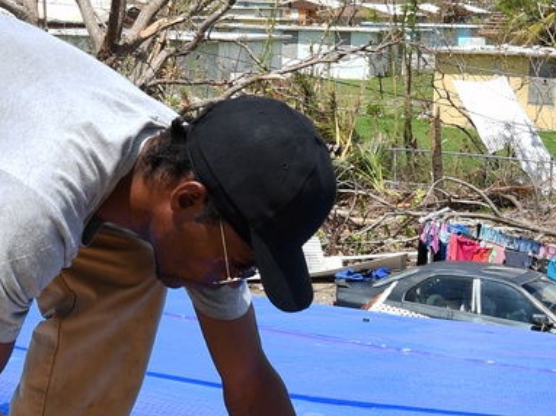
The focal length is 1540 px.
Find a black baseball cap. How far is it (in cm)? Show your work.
Location: (265, 185)
Endpoints: (232, 93), (309, 303)
Apparent span = √((309 − 232)² + (303 − 93)²) = 224 px
Real span ≈ 23.7 cm
Distance from the camera = focal length × real span / apparent span = 1540 × 23.7 / 224 = 162.9 cm
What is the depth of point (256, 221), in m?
1.636
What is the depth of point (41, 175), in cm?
160.7
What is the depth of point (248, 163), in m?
1.628
